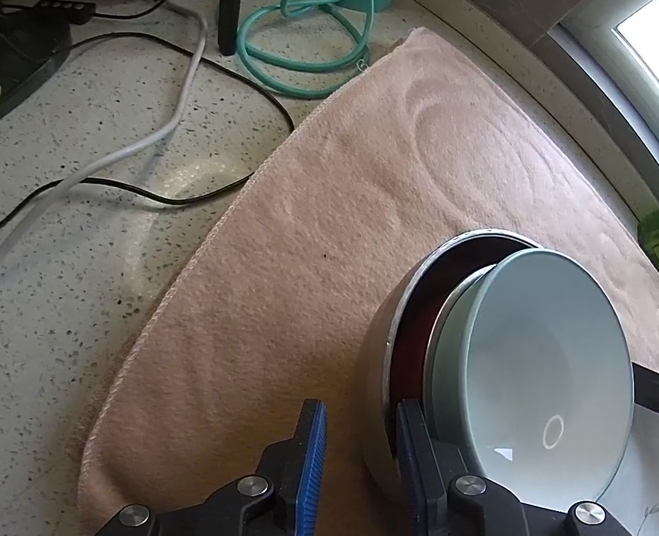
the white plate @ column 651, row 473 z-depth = 218 millimetres
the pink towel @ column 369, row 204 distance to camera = 233 millimetres
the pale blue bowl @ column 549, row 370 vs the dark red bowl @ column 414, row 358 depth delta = 24 millimetres
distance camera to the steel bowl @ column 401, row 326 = 132 millimetres
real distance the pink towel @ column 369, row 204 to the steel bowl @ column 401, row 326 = 117 millimetres
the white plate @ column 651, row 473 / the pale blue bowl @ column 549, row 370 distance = 227 millimetres
